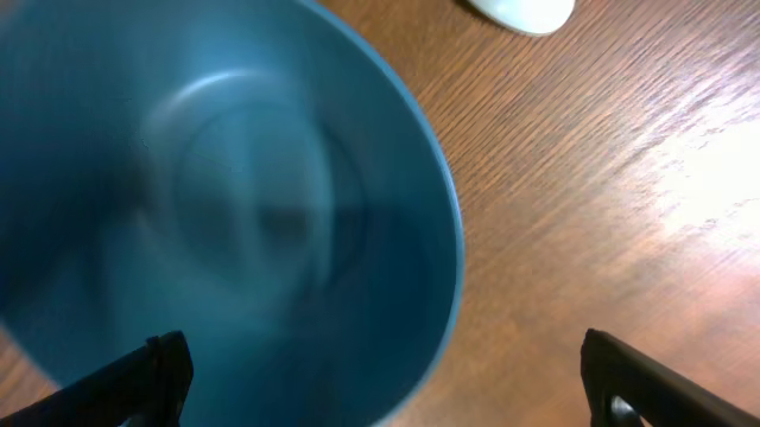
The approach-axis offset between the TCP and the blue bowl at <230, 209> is 4 in.
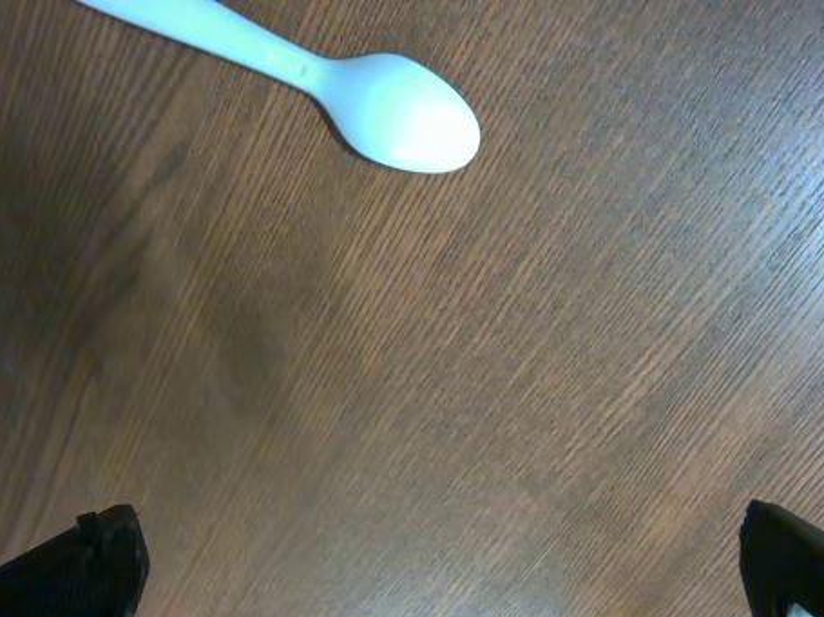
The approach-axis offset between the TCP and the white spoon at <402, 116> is 5 in.
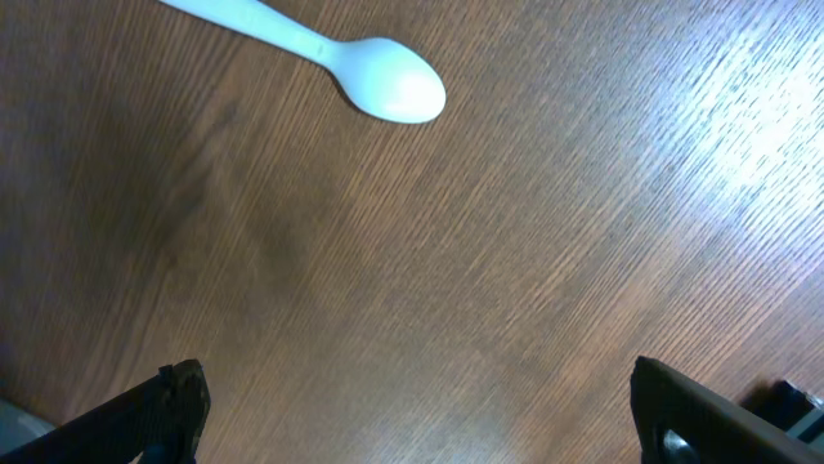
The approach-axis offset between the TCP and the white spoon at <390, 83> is 5 in.
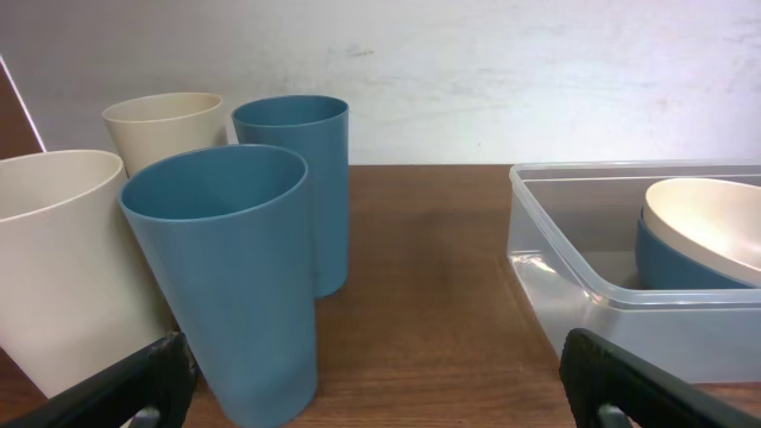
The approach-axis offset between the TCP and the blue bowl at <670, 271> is 7 in.
